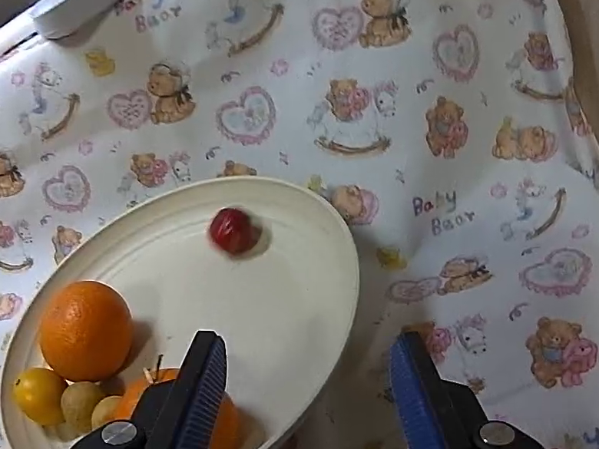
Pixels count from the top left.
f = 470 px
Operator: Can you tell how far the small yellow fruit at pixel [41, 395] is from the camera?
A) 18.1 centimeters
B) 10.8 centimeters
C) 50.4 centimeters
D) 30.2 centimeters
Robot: A) 18.1 centimeters
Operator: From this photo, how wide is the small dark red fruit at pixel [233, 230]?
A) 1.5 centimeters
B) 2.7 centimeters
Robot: B) 2.7 centimeters
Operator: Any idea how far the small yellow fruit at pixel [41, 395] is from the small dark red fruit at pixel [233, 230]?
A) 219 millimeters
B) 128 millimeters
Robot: B) 128 millimeters
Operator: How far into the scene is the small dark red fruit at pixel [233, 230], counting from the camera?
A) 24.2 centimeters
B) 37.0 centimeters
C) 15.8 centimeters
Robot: A) 24.2 centimeters
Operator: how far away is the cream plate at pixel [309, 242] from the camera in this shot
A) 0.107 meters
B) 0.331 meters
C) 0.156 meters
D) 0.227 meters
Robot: D) 0.227 meters
